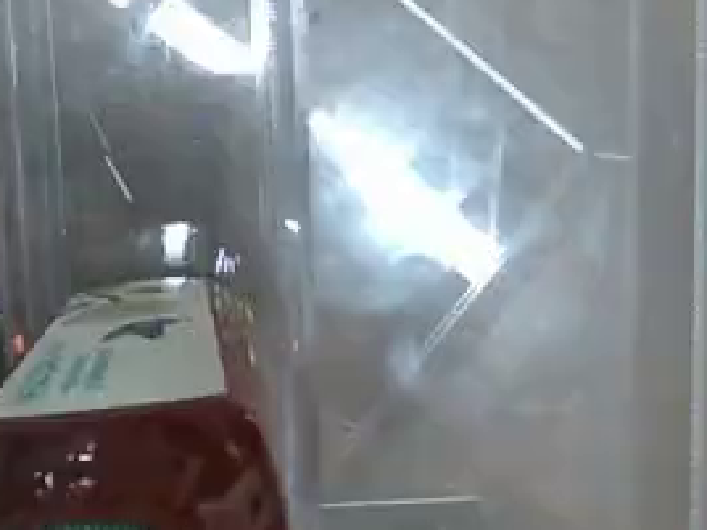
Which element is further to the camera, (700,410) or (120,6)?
(700,410)

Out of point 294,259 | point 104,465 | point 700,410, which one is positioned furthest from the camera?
point 700,410

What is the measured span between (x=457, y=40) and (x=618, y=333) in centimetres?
12.2

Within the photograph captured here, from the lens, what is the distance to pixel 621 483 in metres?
0.40

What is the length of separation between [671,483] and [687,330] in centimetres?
5.8

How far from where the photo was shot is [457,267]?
14.85 inches

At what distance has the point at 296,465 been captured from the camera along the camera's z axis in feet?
1.25

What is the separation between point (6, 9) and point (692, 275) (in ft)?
0.86

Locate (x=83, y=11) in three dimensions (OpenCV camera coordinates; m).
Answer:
(-0.094, -0.088, 0.344)

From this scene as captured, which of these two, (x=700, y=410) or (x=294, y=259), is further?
(x=700, y=410)

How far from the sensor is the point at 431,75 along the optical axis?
36.5cm

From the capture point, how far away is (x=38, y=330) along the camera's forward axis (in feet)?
1.18

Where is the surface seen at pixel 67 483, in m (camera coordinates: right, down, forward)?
(-0.043, 0.033, 0.148)

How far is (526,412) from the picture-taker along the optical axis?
38.9 centimetres

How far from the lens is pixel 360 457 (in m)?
0.38

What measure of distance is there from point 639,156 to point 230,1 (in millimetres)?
155

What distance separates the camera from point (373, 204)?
36.9cm

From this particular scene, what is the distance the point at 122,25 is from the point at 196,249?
0.273ft

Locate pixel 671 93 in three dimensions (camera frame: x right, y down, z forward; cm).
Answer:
(11.0, -6.1, 37.8)

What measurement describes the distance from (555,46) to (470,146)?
45 millimetres

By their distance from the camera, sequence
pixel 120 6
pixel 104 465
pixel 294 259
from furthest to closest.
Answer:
pixel 294 259
pixel 120 6
pixel 104 465

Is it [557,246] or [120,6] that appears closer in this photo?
[120,6]

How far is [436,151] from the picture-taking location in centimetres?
37.0
